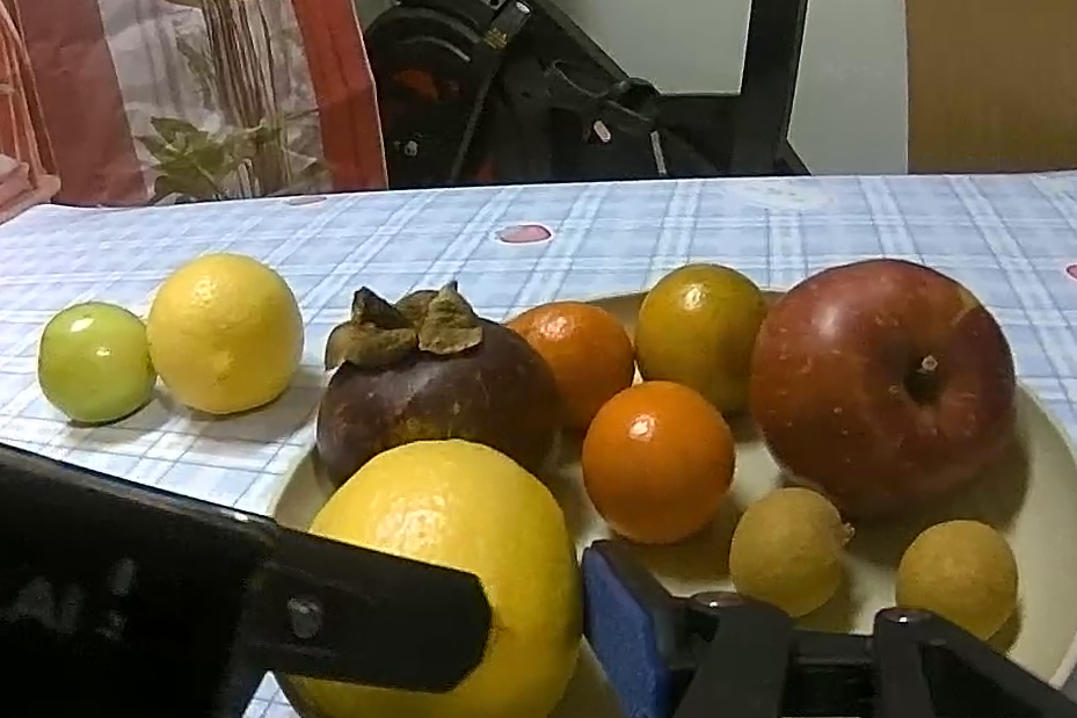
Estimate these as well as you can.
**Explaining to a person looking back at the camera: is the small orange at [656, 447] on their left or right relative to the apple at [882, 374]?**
Right.

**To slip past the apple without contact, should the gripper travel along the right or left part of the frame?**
Left.

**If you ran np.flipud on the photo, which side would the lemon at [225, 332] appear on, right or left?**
Left.

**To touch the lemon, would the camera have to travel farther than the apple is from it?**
Yes.

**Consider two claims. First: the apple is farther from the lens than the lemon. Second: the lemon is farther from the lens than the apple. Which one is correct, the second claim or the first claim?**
The second claim.

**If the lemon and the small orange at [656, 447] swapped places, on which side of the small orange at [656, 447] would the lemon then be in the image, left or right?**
Right.

